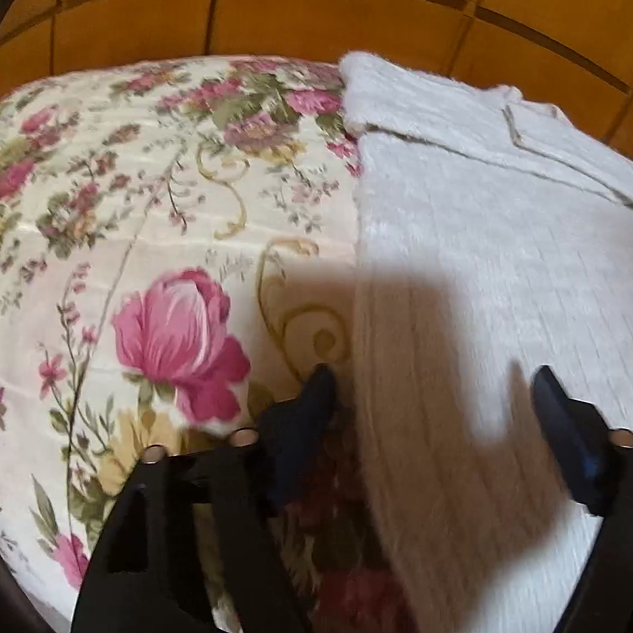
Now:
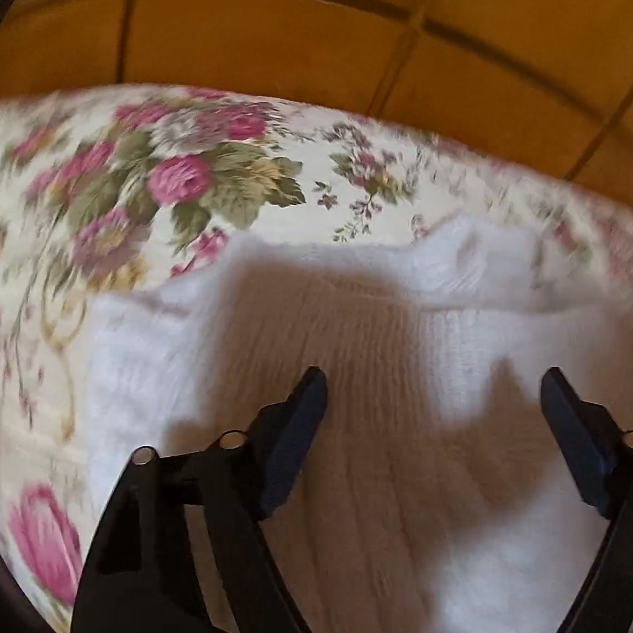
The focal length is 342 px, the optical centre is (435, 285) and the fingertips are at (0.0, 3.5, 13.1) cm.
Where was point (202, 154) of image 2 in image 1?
[327, 89]
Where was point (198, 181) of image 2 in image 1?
[331, 103]
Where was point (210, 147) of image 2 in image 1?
[332, 86]
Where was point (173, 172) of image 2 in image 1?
[307, 97]
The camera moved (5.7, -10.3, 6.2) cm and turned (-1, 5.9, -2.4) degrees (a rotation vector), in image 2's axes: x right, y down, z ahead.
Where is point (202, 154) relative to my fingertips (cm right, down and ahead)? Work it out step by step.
Same point in image 1: (327, 89)
Lens distortion: too large to triangulate
Estimated depth: about 21.7 cm
Right of the camera: about -19.0 cm
Down from the camera: about -10.8 cm
From the fingertips = (right, down, depth) - fingertips = (-19.0, -10.8, 21.7) - (0.0, 3.5, 13.1) = (-19.0, -14.3, 8.6) cm
If I closed now, would that point be between the fingertips? no
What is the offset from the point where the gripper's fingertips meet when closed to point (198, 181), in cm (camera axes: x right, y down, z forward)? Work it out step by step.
Same point in image 1: (331, 103)
Lens distortion: too large to triangulate
Estimated depth: about 20.2 cm
Right of the camera: about -17.7 cm
Down from the camera: about -7.8 cm
From the fingertips = (right, down, depth) - fingertips = (-17.7, -7.8, 20.2) - (0.0, 3.5, 13.1) = (-17.7, -11.3, 7.1) cm
If I closed now, would that point be between the fingertips? no
